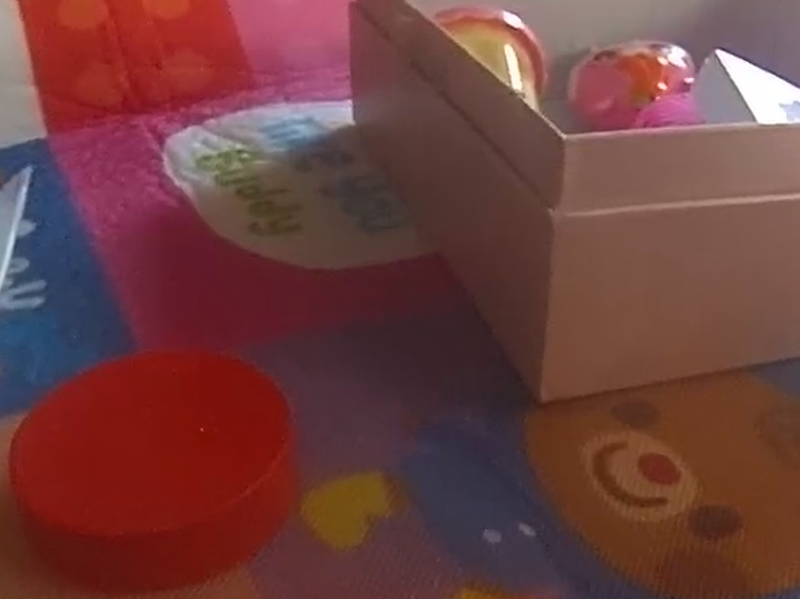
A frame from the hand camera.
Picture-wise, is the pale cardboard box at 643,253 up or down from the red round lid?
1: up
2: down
1

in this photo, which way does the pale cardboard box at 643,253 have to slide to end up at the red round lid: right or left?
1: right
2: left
2

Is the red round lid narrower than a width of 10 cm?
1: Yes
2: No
1

